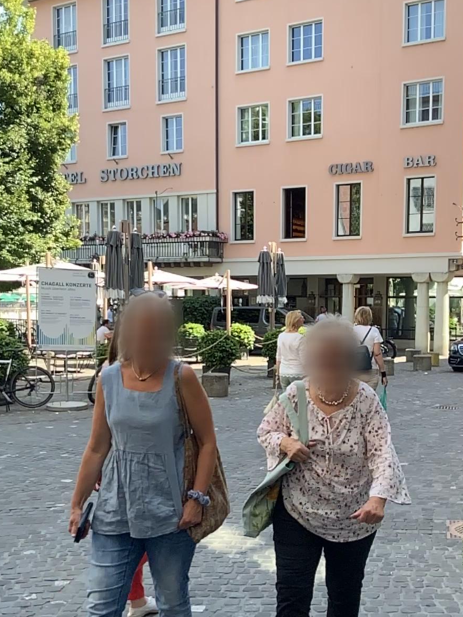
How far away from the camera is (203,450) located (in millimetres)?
3183

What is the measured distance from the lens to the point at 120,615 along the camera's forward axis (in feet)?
10.5

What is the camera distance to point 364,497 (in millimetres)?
3278

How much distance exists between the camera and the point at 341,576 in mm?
3315

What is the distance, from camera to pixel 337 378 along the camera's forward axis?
331cm

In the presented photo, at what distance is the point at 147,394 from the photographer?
311cm

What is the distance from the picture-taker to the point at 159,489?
3086 millimetres

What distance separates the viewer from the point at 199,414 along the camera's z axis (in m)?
3.23

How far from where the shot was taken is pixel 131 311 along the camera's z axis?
10.2 ft
